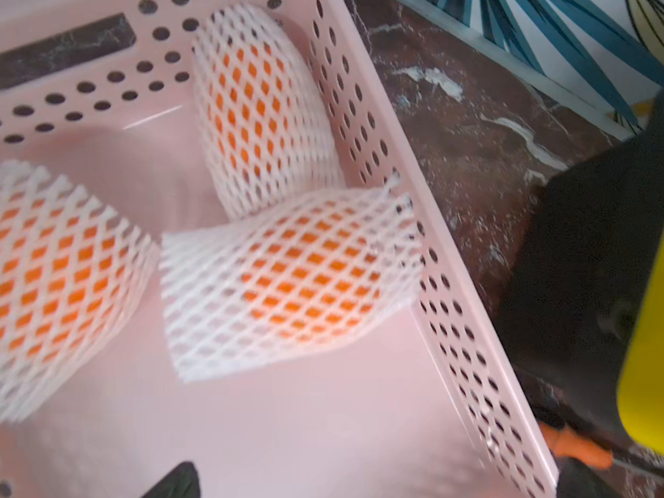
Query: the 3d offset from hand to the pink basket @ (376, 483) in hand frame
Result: Left: 0.00 metres, then down: 0.14 metres, then forward: 0.10 metres.
